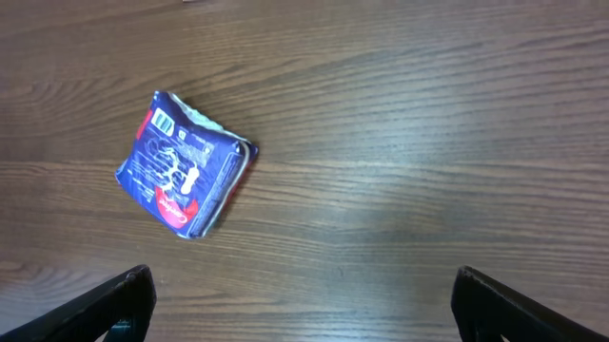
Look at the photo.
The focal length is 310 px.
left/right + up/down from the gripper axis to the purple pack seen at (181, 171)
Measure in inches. left: 5.2 in, down: 2.7 in
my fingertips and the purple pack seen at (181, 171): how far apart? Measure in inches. 10.8 in
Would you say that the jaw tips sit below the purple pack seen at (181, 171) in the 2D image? yes
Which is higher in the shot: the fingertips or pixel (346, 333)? the fingertips
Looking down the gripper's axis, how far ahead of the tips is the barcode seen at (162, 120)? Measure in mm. 260 mm
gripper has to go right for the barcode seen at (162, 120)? no
